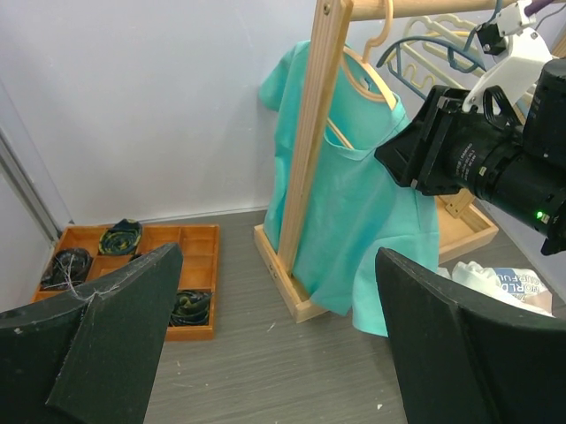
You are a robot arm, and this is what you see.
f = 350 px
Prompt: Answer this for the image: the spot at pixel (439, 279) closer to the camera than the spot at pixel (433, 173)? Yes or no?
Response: Yes.

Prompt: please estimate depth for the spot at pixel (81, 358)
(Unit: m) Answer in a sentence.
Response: The distance from the camera to the spot at pixel (81, 358) is 0.076 meters.

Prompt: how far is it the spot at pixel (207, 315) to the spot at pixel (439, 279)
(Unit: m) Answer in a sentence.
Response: The Euclidean distance from the spot at pixel (207, 315) to the spot at pixel (439, 279) measures 0.610 meters.

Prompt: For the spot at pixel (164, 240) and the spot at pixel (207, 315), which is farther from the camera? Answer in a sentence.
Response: Between the spot at pixel (207, 315) and the spot at pixel (164, 240), the one that lies farther from the camera is the spot at pixel (164, 240).

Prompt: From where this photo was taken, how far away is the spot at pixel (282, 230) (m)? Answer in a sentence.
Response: The depth of the spot at pixel (282, 230) is 0.678 meters.

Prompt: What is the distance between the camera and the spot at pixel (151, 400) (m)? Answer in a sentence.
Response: The range from the camera to the spot at pixel (151, 400) is 0.591 meters.

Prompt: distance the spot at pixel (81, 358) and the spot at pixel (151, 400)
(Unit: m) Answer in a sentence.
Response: The direct distance between the spot at pixel (81, 358) and the spot at pixel (151, 400) works out to 0.619 meters.

